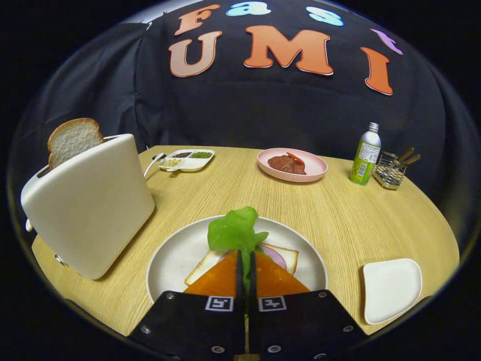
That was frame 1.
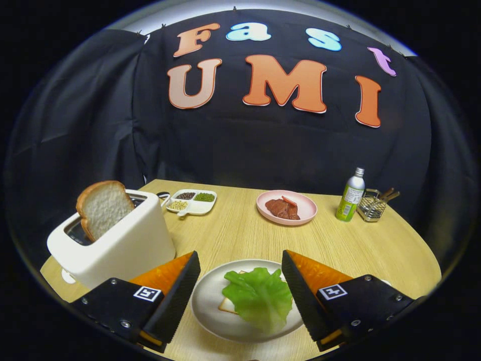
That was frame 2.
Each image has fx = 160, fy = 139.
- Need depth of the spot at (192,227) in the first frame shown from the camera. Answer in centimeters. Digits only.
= 20.5
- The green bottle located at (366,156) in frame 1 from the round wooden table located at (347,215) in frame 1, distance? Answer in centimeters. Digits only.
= 21.0
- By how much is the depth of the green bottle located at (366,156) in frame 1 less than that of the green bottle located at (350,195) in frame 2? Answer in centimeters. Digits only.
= 8.9
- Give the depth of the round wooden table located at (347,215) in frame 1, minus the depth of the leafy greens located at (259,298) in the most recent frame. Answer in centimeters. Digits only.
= 8.3
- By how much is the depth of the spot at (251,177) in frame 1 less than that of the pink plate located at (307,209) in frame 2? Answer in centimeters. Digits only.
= 10.4
